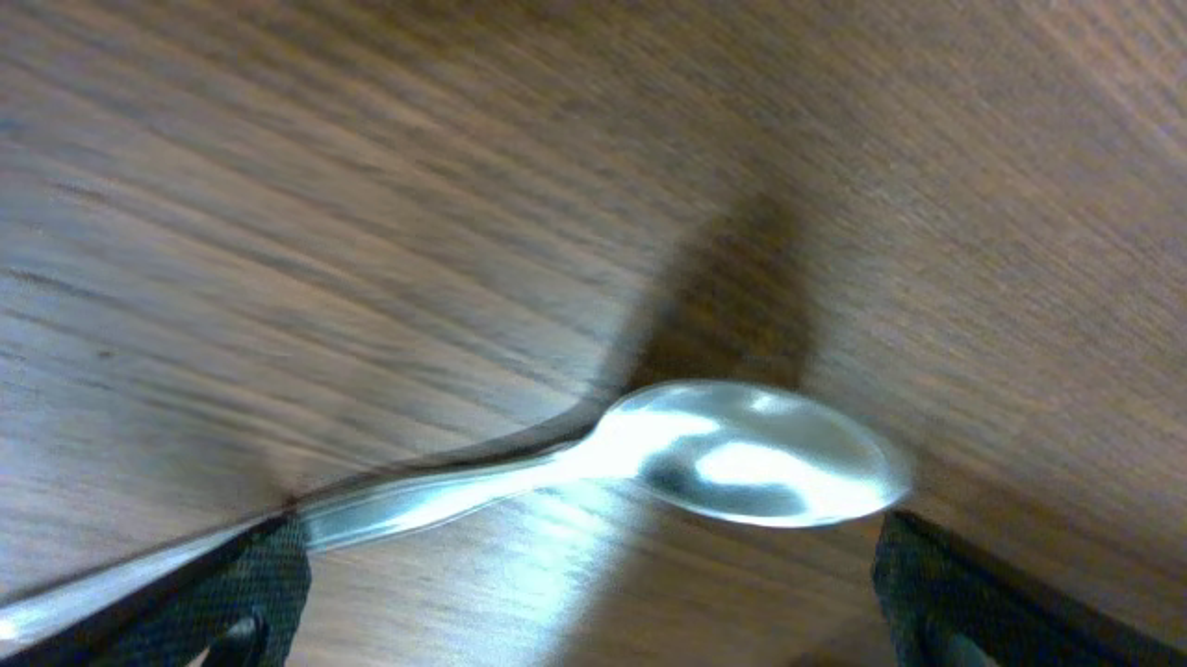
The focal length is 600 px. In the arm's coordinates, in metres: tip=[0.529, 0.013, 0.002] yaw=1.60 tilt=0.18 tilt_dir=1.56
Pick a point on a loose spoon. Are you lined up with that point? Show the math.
Loose spoon: at (744, 454)
Going straight down, the gripper lands at: (577, 497)
Gap right in the image ≈ 0.026 m
Gap up in the image ≈ 0.011 m
Image right, in the arm's axes = (cos(yaw), sin(yaw)) = (cos(1.60), sin(1.60)) = (-0.029, 1.000)
Image up, in the arm's axes = (-sin(yaw), cos(yaw)) = (-1.000, -0.029)
Move = gap right × image right + gap up × image up = 0.026 × (-0.029, 1.000) + 0.011 × (-1.000, -0.029) = (-0.012, 0.026) m
Goal = tip + move = (0.529, 0.013) + (-0.012, 0.026) = (0.517, 0.039) m
Length of the move = √((-0.012)² + 0.026²) = 0.029 m
Lined up (within 0.02 m)? 0.029 ≥ 0.02, so no
